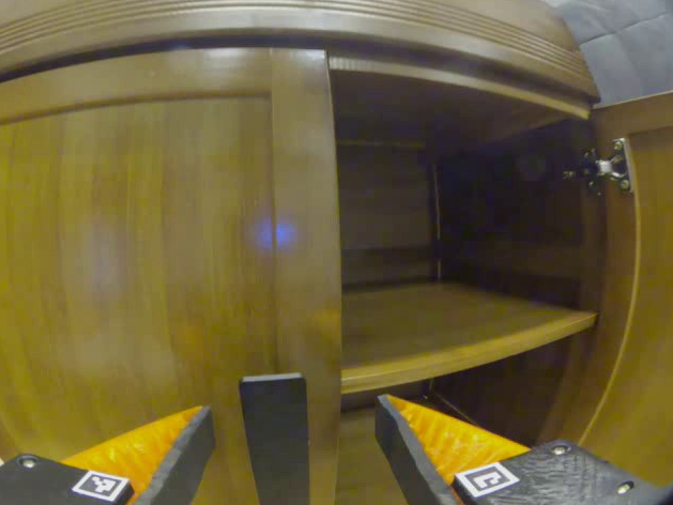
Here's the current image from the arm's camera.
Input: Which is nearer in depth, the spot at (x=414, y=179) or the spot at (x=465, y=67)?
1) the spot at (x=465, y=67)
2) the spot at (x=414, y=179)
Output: 1) the spot at (x=465, y=67)
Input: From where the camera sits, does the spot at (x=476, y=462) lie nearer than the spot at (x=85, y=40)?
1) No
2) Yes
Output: 2) Yes
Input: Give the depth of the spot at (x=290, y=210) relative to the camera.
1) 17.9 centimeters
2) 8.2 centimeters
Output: 1) 17.9 centimeters
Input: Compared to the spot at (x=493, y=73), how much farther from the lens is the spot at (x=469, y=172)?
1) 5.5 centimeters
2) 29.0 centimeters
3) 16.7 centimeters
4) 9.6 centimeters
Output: 2) 29.0 centimeters
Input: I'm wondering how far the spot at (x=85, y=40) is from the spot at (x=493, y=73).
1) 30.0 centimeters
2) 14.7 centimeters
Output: 1) 30.0 centimeters
